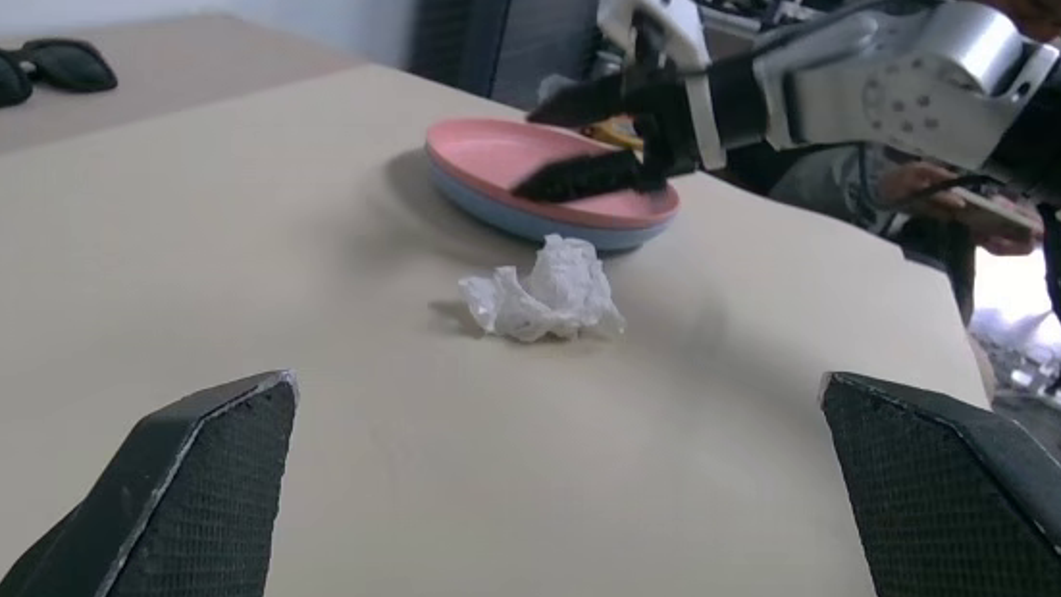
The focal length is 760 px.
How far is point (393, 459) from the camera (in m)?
0.291
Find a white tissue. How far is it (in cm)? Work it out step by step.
Pixel: (563, 299)
Edge pixels: (480, 326), (606, 276)
Size in pixels = sqrt((606 - 480)**2 + (326 - 276)**2) = 136 px
True size ~ 7.2 cm
Depth = focal length * true size / size in pixels = 760 * 7.2 / 136 = 40.2 cm
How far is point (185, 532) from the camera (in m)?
0.070
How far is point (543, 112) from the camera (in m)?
0.457
